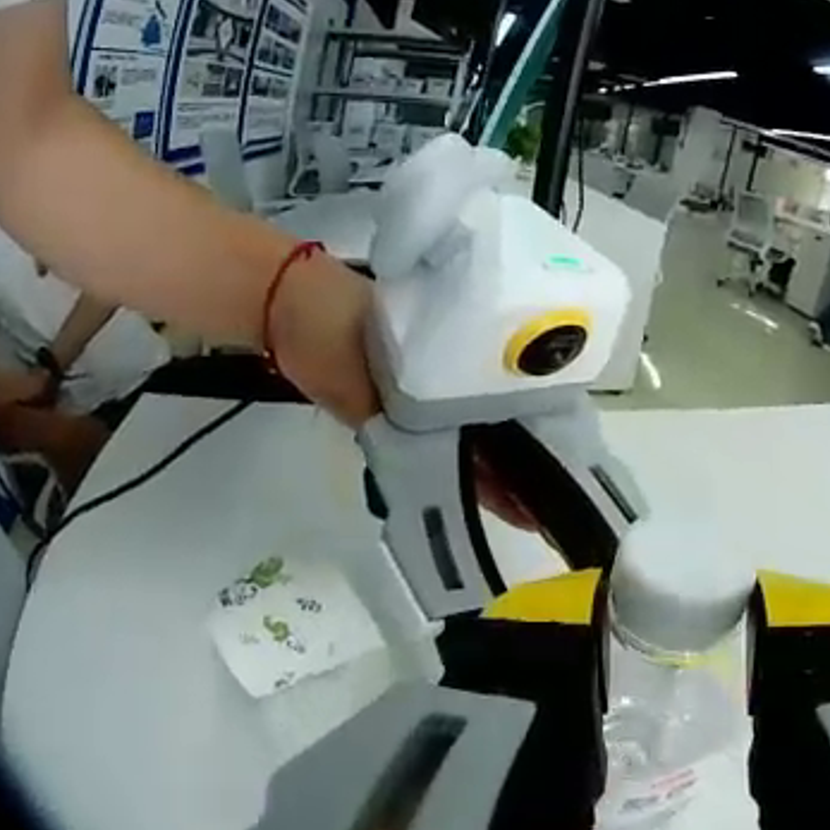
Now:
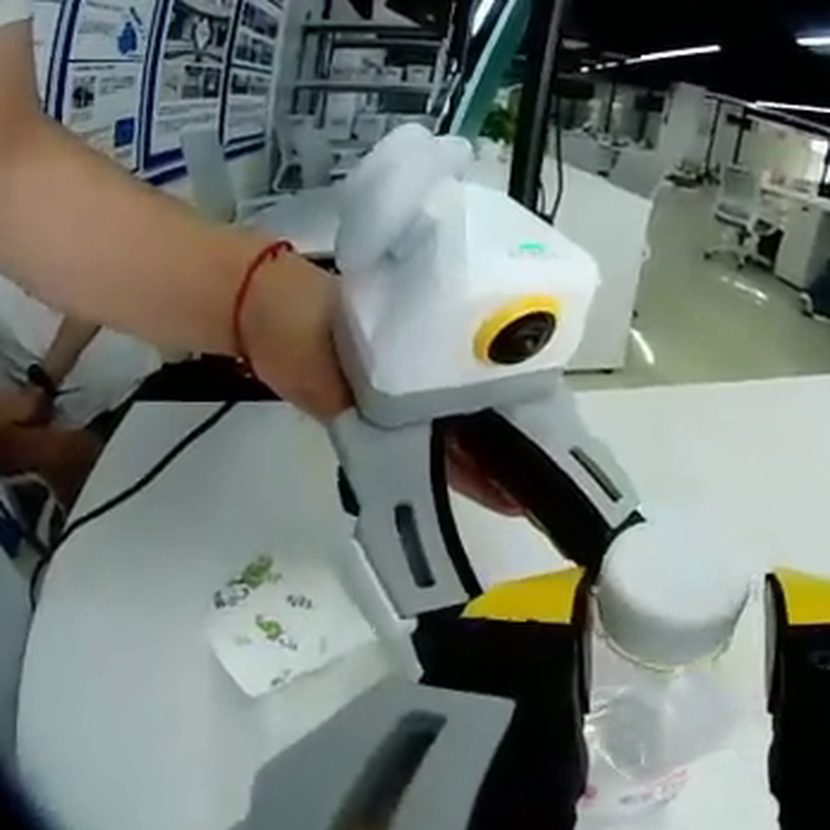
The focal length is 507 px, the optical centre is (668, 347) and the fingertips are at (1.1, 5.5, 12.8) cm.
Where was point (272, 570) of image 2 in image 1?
[282, 571]
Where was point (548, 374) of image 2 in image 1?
[574, 388]
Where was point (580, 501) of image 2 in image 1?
[595, 519]
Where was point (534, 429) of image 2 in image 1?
[556, 443]
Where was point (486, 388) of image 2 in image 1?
[513, 399]
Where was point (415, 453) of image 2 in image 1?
[443, 458]
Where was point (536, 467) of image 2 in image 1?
[555, 482]
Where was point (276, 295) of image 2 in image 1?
[307, 294]
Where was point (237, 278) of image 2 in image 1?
[269, 273]
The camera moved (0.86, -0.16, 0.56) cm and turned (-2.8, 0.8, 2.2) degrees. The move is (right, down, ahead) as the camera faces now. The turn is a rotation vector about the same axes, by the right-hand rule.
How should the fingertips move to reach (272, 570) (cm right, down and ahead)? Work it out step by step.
Match in image 1: (282, 571)
Lens distortion: too large to triangulate
Depth: about 16.4 cm
Right of the camera: about -18.6 cm
Down from the camera: about 10.5 cm
Offset = (right, down, depth) - fingertips = (-18.6, 10.5, 16.4) - (1.1, 5.5, 12.8) = (-19.7, 5.0, 3.6) cm
Would closing now pinch that exact spot? no
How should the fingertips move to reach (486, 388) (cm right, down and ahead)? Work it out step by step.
Match in image 1: (513, 399)
Lens distortion: too large to triangulate
Depth: about 14.9 cm
Right of the camera: about -5.6 cm
Down from the camera: about 1.3 cm
Offset = (right, down, depth) - fingertips = (-5.6, 1.3, 14.9) - (1.1, 5.5, 12.8) = (-6.7, -4.2, 2.1) cm
Would closing now pinch that exact spot? no
